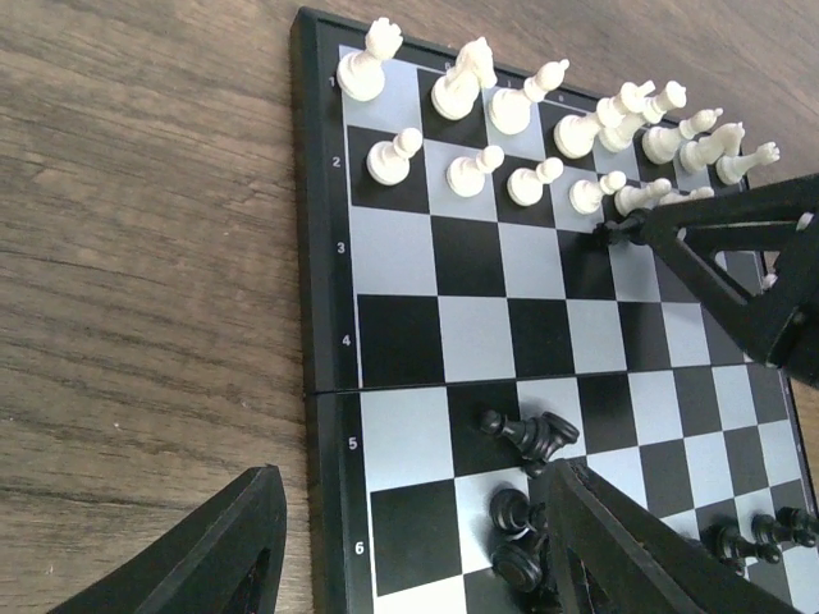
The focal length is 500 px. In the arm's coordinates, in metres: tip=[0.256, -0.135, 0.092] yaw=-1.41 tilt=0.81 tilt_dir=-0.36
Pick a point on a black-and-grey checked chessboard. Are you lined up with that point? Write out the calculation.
Black-and-grey checked chessboard: at (453, 306)
Where the gripper would land if it went straight down: (312, 473)
Gap right in the image ≈ 0.050 m
Gap up in the image ≈ 0.059 m
Image right, in the arm's axes = (cos(yaw), sin(yaw)) = (cos(-1.41), sin(-1.41)) = (0.160, -0.987)
Image up, in the arm's axes = (-sin(yaw), cos(yaw)) = (0.987, 0.160)
Move = gap right × image right + gap up × image up = 0.050 × (0.160, -0.987) + 0.059 × (0.987, 0.160) = (0.066, -0.040) m
Target = tip + move = (0.256, -0.135) + (0.066, -0.040) = (0.322, -0.175) m
Length of the move = √(0.066² + (-0.040)²) = 0.077 m
Lined up (within 0.02 m)? 0.077 ≥ 0.02, so no
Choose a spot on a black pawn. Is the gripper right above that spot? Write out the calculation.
Black pawn: at (732, 546)
Where the gripper would land if it went straight down: (312, 473)
Gap right in the image ≈ 0.192 m
Gap up in the image ≈ -0.038 m
Image right, in the arm's axes = (cos(yaw), sin(yaw)) = (cos(-1.41), sin(-1.41)) = (0.160, -0.987)
Image up, in the arm's axes = (-sin(yaw), cos(yaw)) = (0.987, 0.160)
Move = gap right × image right + gap up × image up = 0.192 × (0.160, -0.987) + (-0.038) × (0.987, 0.160) = (-0.007, -0.196) m
Target = tip + move = (0.256, -0.135) + (-0.007, -0.196) = (0.249, -0.331) m
Length of the move = √((-0.007)² + (-0.196)²) = 0.196 m
Lined up (within 0.02 m)? 0.196 ≥ 0.02, so no
